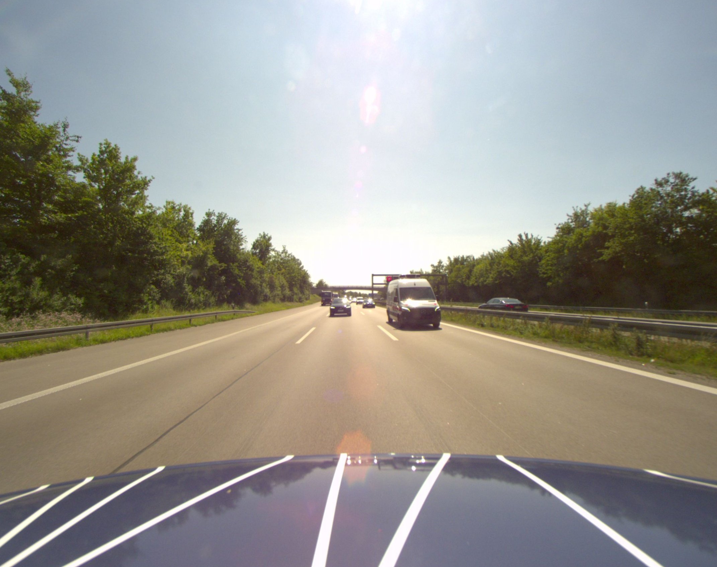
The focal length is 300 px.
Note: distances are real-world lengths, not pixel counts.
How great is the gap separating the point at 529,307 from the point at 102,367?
2129cm

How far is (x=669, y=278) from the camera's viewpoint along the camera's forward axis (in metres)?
29.2

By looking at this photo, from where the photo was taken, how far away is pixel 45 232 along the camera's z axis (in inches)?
648

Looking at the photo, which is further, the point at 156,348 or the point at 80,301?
the point at 80,301

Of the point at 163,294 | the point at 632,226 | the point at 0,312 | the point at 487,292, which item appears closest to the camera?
the point at 0,312

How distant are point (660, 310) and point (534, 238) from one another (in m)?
26.8

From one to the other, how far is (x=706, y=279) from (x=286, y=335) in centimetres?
3386

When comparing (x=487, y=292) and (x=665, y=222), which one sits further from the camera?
(x=487, y=292)

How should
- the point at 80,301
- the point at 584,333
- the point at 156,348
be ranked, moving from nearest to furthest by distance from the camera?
the point at 584,333, the point at 156,348, the point at 80,301

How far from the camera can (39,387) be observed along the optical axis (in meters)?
5.86

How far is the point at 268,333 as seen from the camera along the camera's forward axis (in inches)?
590

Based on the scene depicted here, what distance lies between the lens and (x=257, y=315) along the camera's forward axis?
31863 mm

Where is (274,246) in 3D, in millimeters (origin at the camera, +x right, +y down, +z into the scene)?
(-18008, -7682, 63587)

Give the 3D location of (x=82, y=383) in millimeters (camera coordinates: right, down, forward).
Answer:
(-6004, 2175, 6157)

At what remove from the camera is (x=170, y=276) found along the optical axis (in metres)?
24.6

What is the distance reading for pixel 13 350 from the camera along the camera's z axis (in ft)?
28.6

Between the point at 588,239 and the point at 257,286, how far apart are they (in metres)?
43.0

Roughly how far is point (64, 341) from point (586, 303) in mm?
48318

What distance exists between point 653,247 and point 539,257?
19.2 metres

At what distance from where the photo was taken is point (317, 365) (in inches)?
296

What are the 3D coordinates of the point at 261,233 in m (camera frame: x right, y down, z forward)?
(-20.86, -10.40, 64.07)

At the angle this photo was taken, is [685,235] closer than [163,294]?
No

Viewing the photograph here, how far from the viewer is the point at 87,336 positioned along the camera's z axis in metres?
11.3
